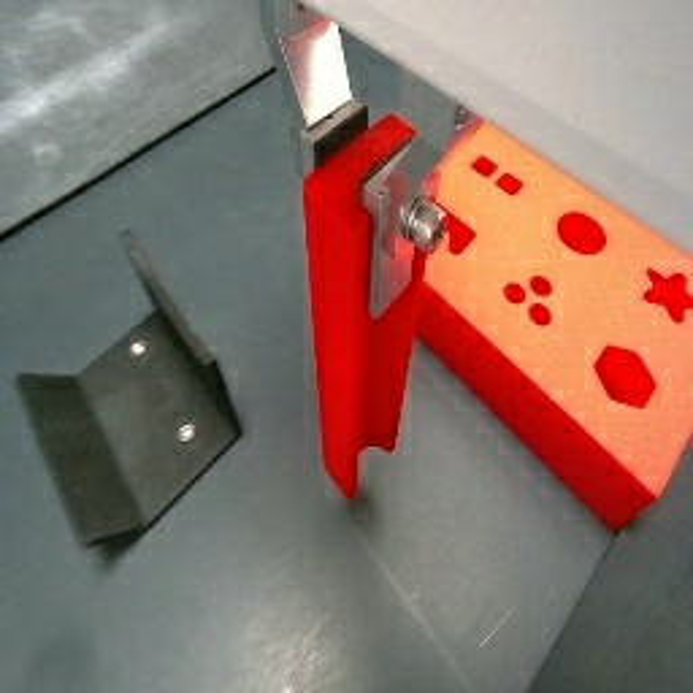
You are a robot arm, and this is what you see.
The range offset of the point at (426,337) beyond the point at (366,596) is seven centimetres.
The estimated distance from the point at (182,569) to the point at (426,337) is twenty-one centimetres.
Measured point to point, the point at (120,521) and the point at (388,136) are twenty-four centimetres apart.
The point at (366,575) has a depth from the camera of twenty-six centimetres.
